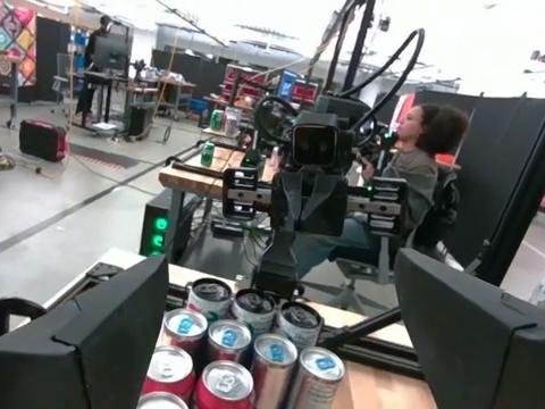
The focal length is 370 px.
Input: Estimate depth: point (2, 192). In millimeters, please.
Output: approx. 3072 mm
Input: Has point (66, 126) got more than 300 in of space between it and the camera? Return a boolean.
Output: false
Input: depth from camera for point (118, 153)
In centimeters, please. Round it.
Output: approx. 505 cm
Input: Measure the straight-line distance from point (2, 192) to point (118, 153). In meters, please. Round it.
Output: approx. 2.08 m
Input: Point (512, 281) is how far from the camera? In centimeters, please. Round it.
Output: approx. 356 cm
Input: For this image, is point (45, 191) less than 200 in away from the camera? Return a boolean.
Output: true
